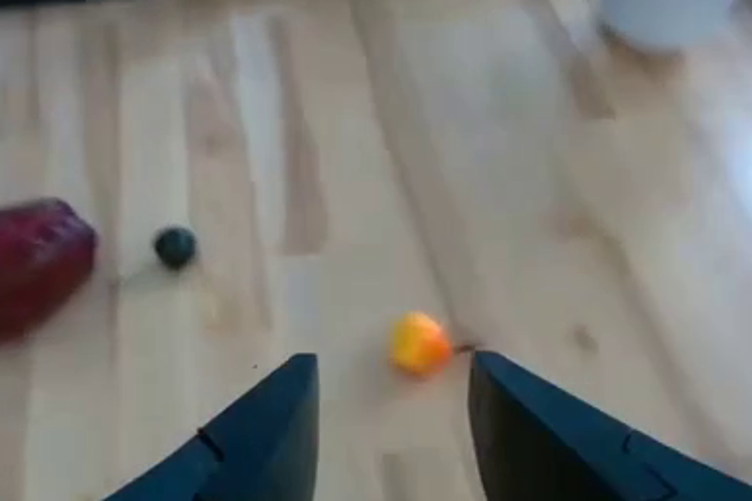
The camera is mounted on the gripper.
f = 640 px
estimated width of the small orange fruit at (421, 349)	0.031 meters
the small orange fruit at (421, 349) distance to camera	0.328 meters
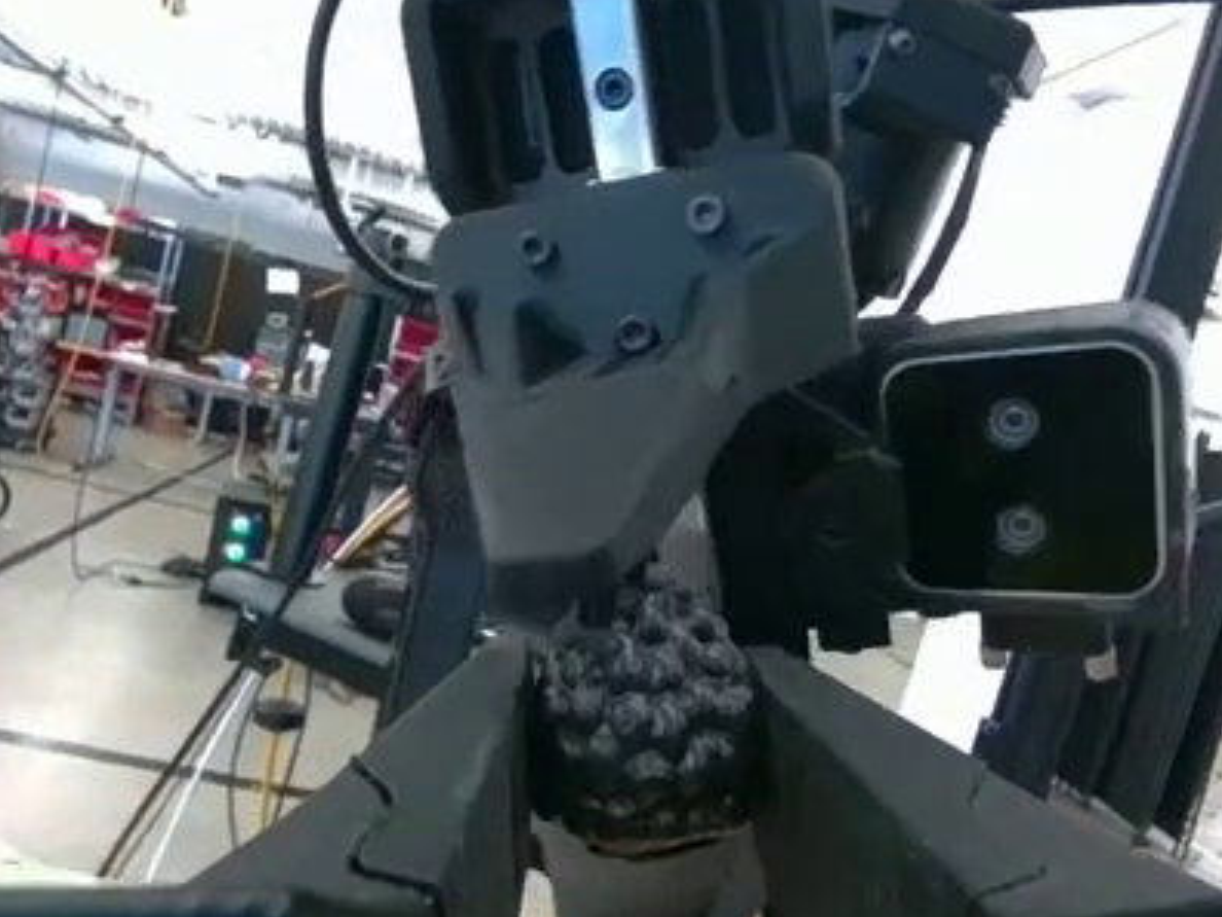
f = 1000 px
estimated width of the small dark bumpy berry at (643, 742)	0.020 meters
the small dark bumpy berry at (643, 742) distance to camera	0.086 meters
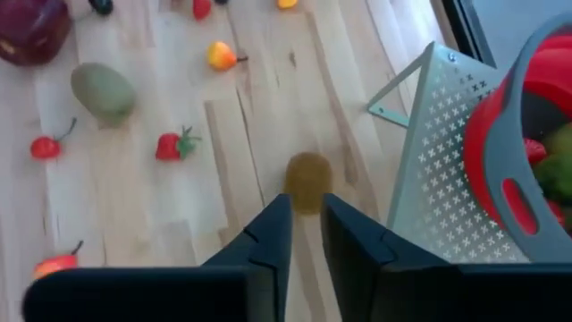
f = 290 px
estimated width of the brown kiwi at (308, 173)	0.053 meters
the small red strawberry at (175, 146) distance to camera	0.317 meters
